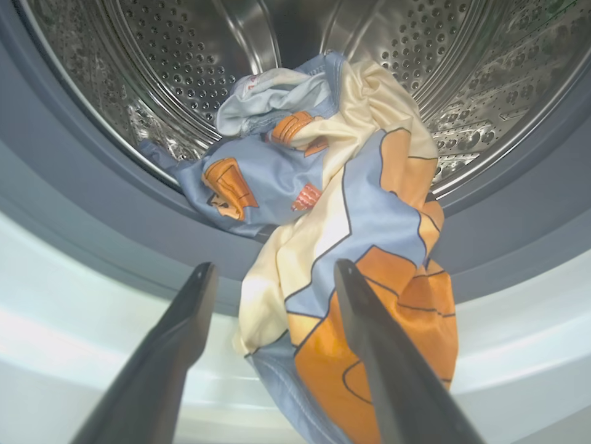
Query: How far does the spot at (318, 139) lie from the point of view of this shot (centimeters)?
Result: 19.4 cm.
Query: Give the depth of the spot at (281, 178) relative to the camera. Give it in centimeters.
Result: 18.7 cm.
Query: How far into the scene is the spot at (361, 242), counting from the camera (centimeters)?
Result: 15.2 cm.
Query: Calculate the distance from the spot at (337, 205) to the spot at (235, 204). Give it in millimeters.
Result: 70 mm.
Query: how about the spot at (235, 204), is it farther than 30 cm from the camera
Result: No.
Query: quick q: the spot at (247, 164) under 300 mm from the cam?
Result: Yes.
